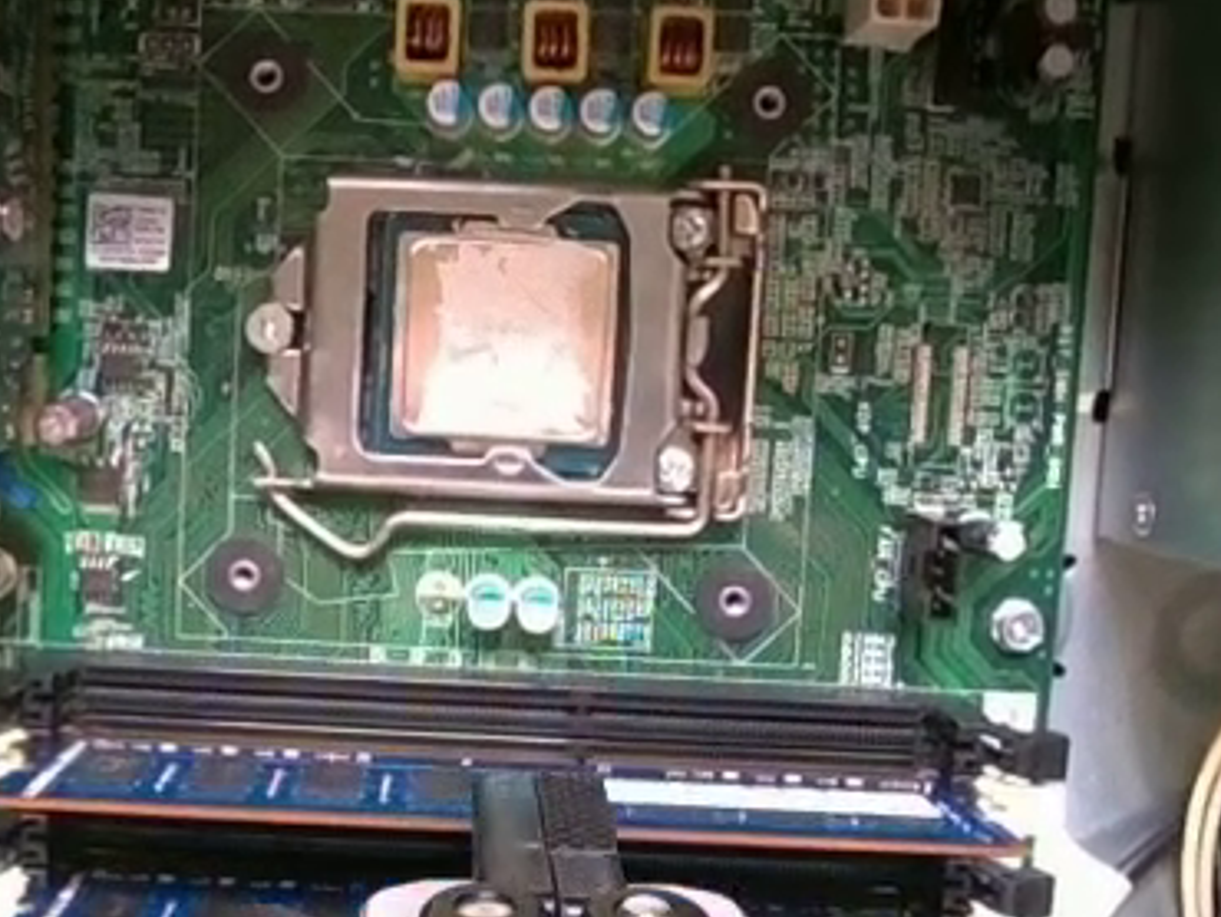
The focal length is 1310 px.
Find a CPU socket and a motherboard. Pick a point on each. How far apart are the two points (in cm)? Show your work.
CPU socket: pixel (532, 354), depth ≈ 19.2 cm
Motherboard: pixel (414, 173), depth ≈ 19.2 cm
Difference across the image ≈ 3.2 cm
Depth difference = 19.2 − 19.2 = 0.0 cm
Distance = √(difference across the image² + depth difference²) = √(3.2² + 0.0²) = 3.2 cm
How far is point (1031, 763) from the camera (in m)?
0.181
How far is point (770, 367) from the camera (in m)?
0.196
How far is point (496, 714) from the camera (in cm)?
19.3
